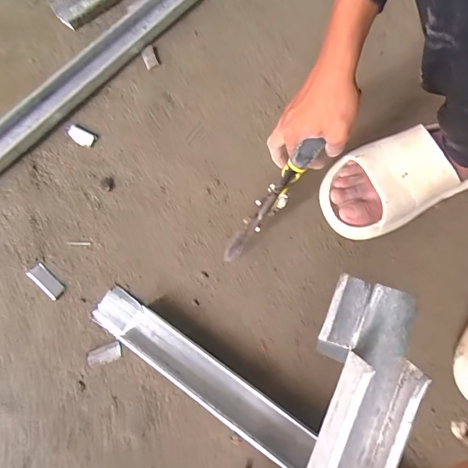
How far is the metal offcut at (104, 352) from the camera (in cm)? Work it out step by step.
Opposite edges: (87, 361), (122, 348)
Real span ≈ 4.5 cm
Apparent span = √((122 - 87)² + (361 - 348)²) = 37 px
Focal length ≈ 360 px
Depth = focal length · real span / apparent span = 360 · 4.5 / 37 = 43.8 cm
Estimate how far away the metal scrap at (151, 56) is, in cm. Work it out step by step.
Opposite edges: (146, 47), (155, 67)
Real span ≈ 3.4 cm
Apparent span = √((155 - 146)² + (67 - 47)²) = 22 px
Depth = focal length · real span / apparent span = 360 · 3.4 / 22 = 55.6 cm
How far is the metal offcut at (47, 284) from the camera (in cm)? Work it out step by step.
Opposite edges: (32, 268), (61, 296)
Real span ≈ 5.1 cm
Apparent span = √((61 - 32)² + (296 - 268)²) = 40 px
Depth = focal length · real span / apparent span = 360 · 5.1 / 40 = 45.9 cm
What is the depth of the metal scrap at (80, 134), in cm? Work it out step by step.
Opposite edges: (66, 129), (95, 143)
Real span ≈ 4.5 cm
Apparent span = √((95 - 66)² + (143 - 129)²) = 32 px
Depth = focal length · real span / apparent span = 360 · 4.5 / 32 = 50.6 cm
